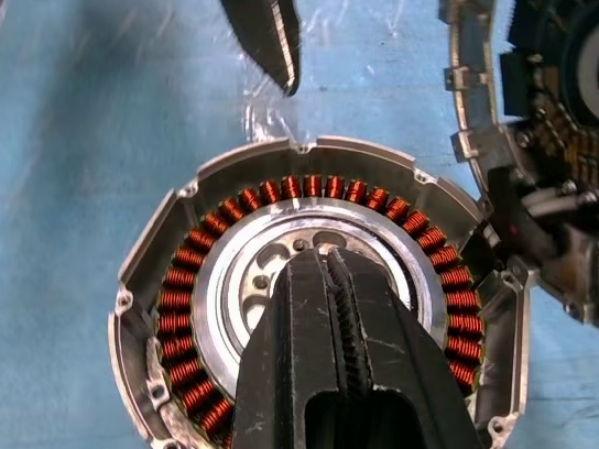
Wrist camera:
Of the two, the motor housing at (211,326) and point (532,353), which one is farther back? point (532,353)
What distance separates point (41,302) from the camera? around 12.2 centimetres
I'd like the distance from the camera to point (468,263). around 11.6 centimetres
